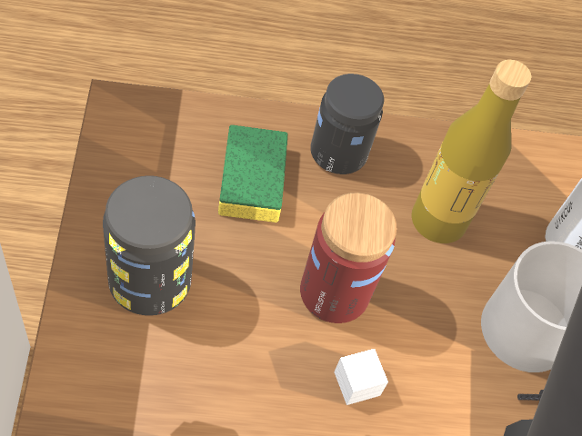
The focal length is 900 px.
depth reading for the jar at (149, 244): 73 centimeters.
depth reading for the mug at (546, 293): 90 centimeters.
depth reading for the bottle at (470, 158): 81 centimeters.
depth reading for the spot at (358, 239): 76 centimeters.
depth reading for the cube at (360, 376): 80 centimeters.
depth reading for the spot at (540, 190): 98 centimeters.
